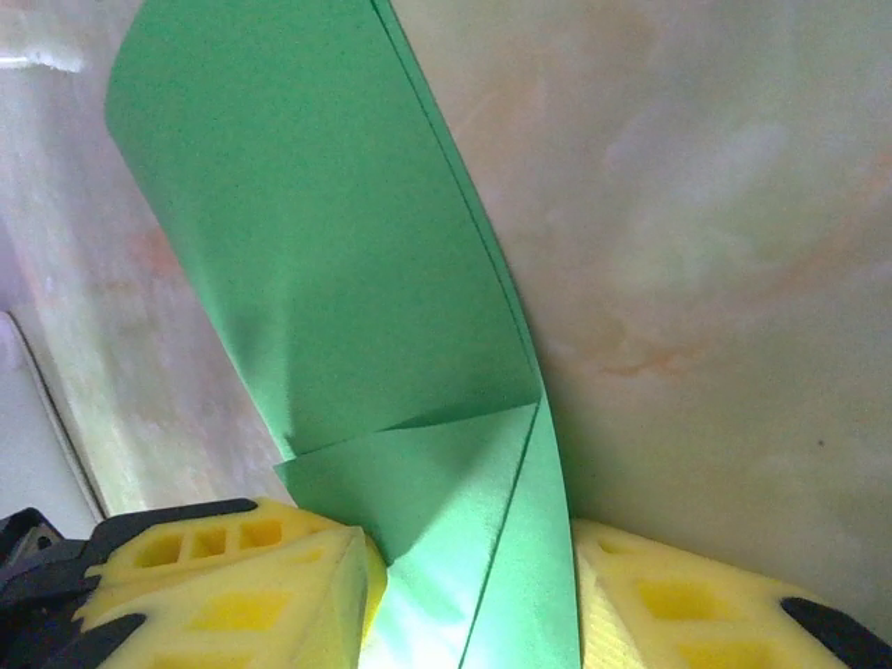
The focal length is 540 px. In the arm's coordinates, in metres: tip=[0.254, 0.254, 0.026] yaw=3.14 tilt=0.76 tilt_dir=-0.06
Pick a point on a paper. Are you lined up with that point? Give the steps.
Paper: at (283, 138)
Spot straight below the gripper: (505, 510)
Offset right in the image ≈ -0.056 m
Offset up in the image ≈ 0.066 m
Image right, in the arm's axes = (cos(yaw), sin(yaw)) = (cos(3.14), sin(3.14)) = (-1.000, 0.002)
Image up, in the arm's axes = (-sin(yaw), cos(yaw)) = (-0.002, -1.000)
Move = offset right · image right + offset up · image up = -0.056 · (-1.000, 0.002) + 0.066 · (-0.002, -1.000) = (0.056, -0.066) m
Target = tip + move = (0.254, 0.254) + (0.056, -0.066) = (0.310, 0.188) m
Length of the move = √(0.056² + (-0.066)²) = 0.087 m
Lined up (within 0.02 m)? 0.087 ≥ 0.02, so no
